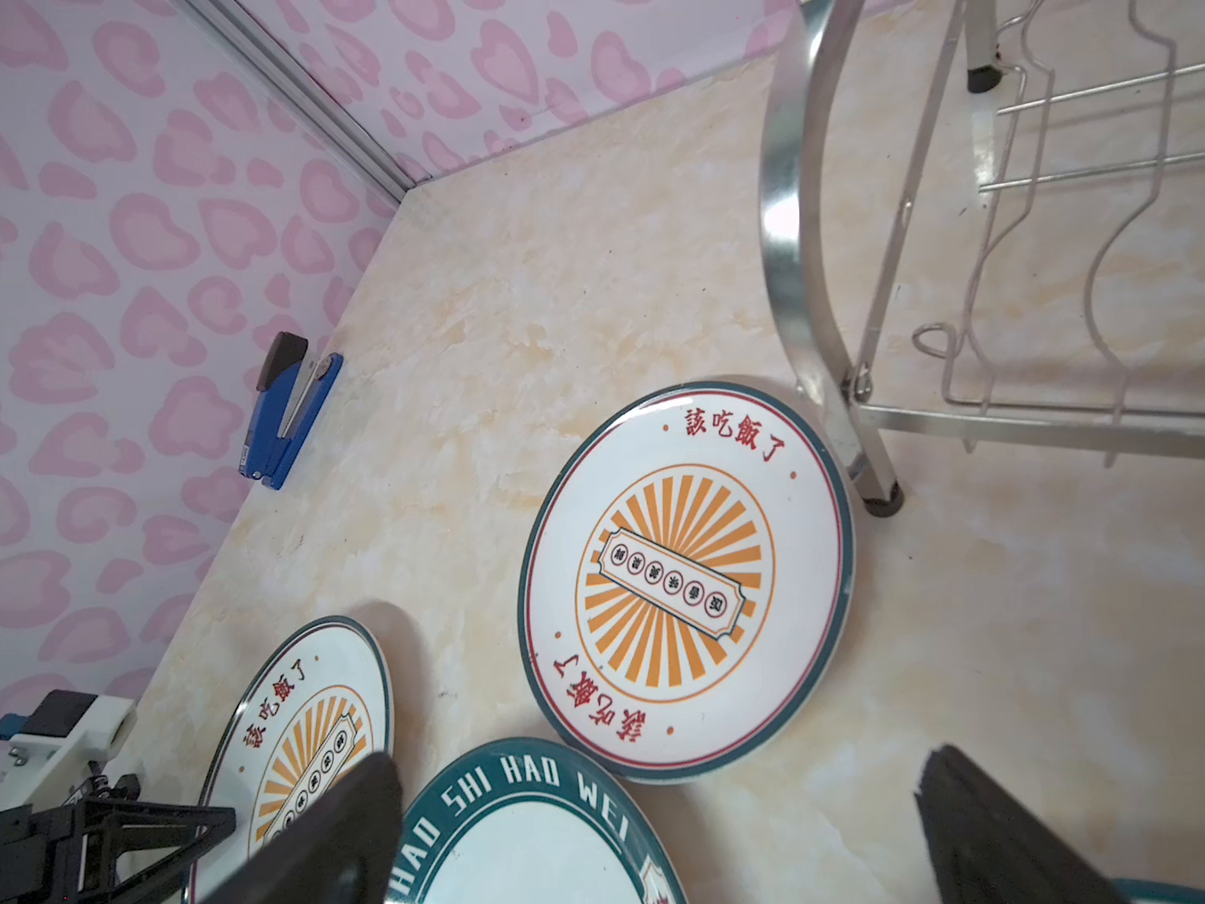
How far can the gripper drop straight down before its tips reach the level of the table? 0.137 m
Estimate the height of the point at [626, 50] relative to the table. 0.022 m
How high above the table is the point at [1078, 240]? 0.000 m
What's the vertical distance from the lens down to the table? 0.229 m
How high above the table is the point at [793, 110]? 0.148 m
